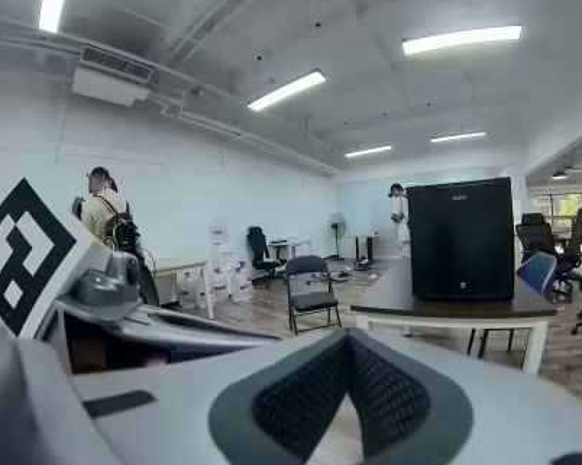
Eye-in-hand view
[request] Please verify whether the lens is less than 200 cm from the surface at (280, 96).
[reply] No
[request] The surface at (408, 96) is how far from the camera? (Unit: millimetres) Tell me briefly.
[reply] Relative to the camera, the surface at (408, 96) sits at a depth of 3853 mm.
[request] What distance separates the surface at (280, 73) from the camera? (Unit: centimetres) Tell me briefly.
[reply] The estimated depth of the surface at (280, 73) from the camera is 343.3 cm.
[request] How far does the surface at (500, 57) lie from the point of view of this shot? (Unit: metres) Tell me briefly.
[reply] The range from the camera to the surface at (500, 57) is 1.930 m.
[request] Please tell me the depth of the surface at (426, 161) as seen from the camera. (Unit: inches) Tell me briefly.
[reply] From the lens, the surface at (426, 161) is about 191.8 in away.
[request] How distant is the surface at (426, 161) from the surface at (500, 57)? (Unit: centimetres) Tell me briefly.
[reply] As the crow flies, the surface at (500, 57) to the surface at (426, 161) is 315.0 cm.
